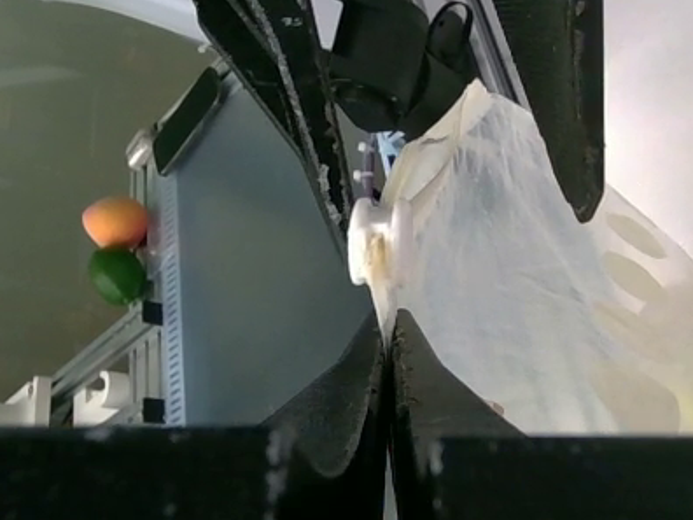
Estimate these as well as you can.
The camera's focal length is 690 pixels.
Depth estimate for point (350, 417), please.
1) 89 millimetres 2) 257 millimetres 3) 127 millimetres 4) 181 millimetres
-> 1
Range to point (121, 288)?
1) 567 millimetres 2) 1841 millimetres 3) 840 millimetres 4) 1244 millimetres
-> 3
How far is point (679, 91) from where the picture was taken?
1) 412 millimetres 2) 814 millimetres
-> 1
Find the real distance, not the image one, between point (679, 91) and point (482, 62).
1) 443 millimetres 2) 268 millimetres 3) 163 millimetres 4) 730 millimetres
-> 3
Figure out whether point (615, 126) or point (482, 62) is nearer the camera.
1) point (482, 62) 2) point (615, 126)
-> 2
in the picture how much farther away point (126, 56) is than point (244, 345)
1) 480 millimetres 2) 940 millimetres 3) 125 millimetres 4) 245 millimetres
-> 2
